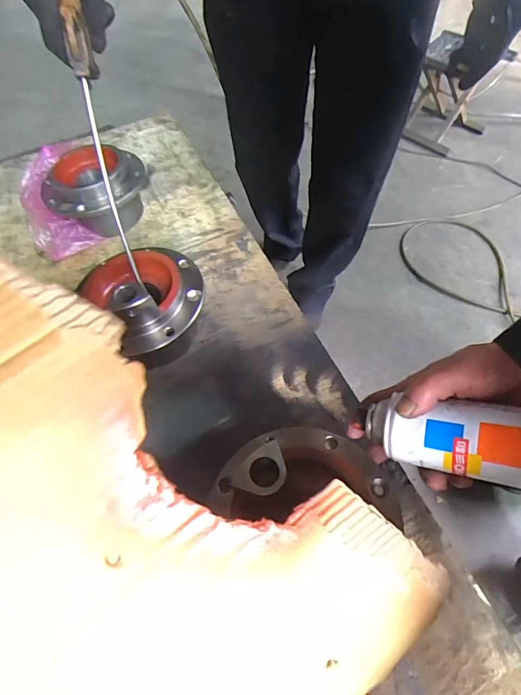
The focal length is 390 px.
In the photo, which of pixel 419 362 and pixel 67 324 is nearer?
pixel 67 324

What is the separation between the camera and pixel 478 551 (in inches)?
31.80

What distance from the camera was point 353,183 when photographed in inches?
30.93

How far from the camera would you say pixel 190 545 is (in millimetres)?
208

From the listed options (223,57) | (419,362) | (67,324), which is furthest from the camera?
(419,362)

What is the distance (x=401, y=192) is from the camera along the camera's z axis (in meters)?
1.452

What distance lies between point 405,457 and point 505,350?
0.125m

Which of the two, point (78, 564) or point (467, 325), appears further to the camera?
point (467, 325)

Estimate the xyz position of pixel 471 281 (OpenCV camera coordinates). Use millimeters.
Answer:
(658, -206, 1225)

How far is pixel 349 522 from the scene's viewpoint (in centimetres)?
23.1

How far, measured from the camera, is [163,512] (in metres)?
0.203

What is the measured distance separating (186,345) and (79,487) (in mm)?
396

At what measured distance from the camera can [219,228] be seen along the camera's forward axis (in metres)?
0.717

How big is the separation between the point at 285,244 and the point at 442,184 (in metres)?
0.719

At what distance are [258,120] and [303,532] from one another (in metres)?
0.946

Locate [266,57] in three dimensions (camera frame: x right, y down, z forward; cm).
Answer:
(1.1, -56.9, 77.3)

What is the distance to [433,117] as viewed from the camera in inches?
65.25

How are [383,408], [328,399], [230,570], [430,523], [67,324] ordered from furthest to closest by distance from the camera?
[328,399] → [430,523] → [383,408] → [230,570] → [67,324]

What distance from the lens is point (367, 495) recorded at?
37.7 cm

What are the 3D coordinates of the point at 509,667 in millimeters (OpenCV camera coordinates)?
(228, 293, 360)

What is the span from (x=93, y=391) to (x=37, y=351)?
32mm

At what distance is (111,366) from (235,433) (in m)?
0.326

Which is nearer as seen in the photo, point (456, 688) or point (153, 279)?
point (456, 688)
